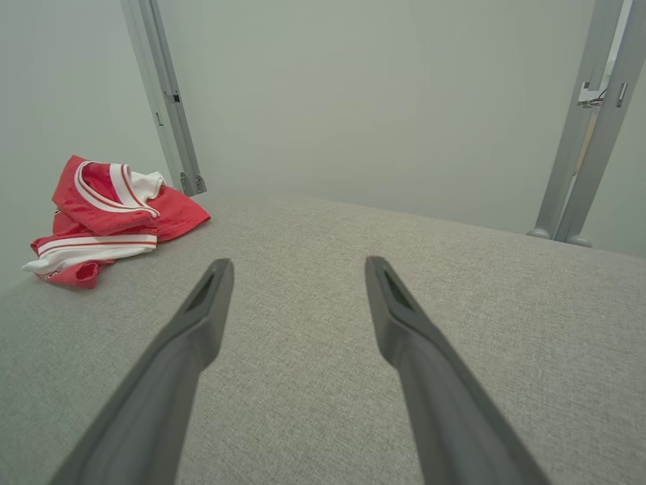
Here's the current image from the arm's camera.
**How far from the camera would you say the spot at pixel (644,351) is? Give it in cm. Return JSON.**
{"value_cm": 25}

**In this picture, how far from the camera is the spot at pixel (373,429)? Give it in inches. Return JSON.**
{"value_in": 8}

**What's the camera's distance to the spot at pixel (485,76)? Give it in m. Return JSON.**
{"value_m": 0.60}

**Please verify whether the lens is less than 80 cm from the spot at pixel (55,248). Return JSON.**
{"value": true}

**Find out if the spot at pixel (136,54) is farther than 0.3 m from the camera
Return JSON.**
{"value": true}

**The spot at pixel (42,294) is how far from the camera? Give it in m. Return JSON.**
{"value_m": 0.37}

